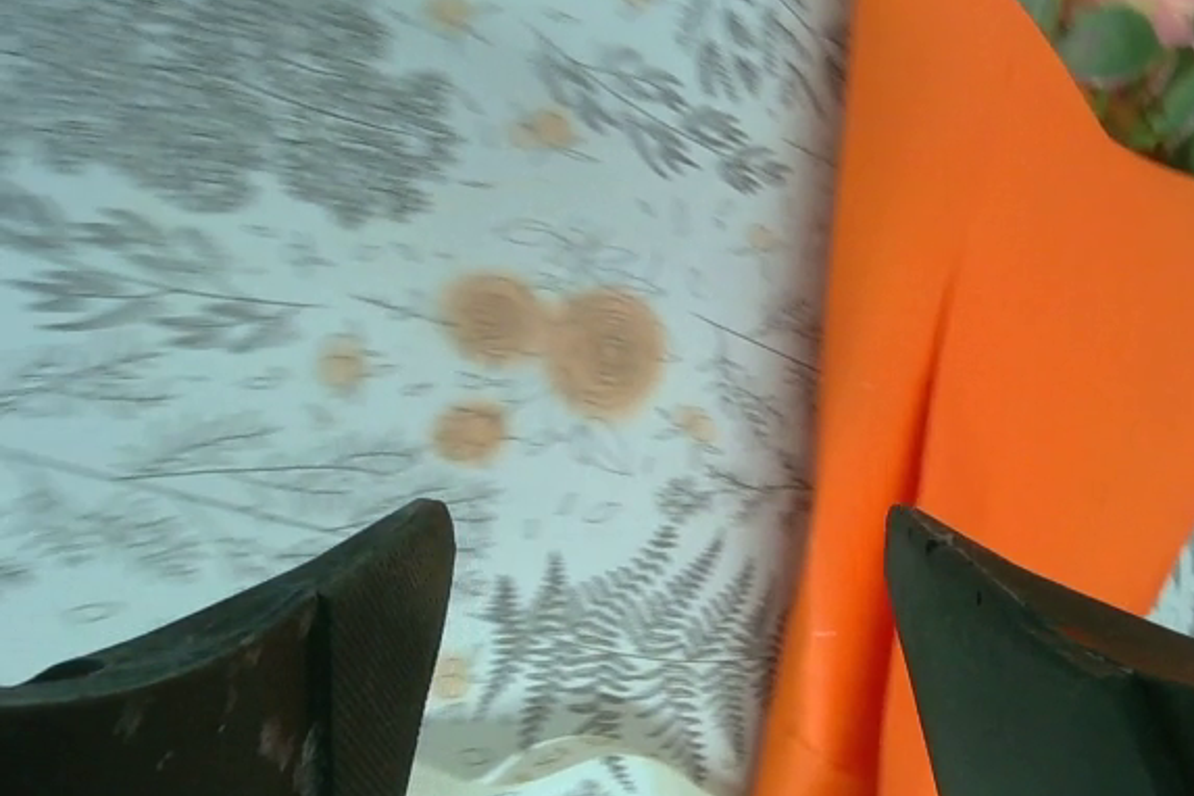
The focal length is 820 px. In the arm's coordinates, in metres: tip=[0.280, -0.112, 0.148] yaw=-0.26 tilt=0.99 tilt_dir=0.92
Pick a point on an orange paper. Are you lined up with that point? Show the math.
Orange paper: pixel (1067, 321)
Spot straight below the gripper: (465, 479)
Error right in the image ≈ 0.241 m
Error up in the image ≈ 0.061 m
Image right, in the arm's axes = (cos(yaw), sin(yaw)) = (cos(-0.26), sin(-0.26)) = (0.966, -0.257)
Image up, in the arm's axes = (-sin(yaw), cos(yaw)) = (0.257, 0.966)
Move = error right × image right + error up × image up = 0.241 × (0.966, -0.257) + 0.061 × (0.257, 0.966) = (0.248, -0.003) m
Goal = tip + move = (0.280, -0.112) + (0.248, -0.003) = (0.528, -0.115) m
Length of the move = √(0.248² + (-0.003)²) = 0.248 m
Lined up (within 0.02 m)? 0.248 ≥ 0.02, so no
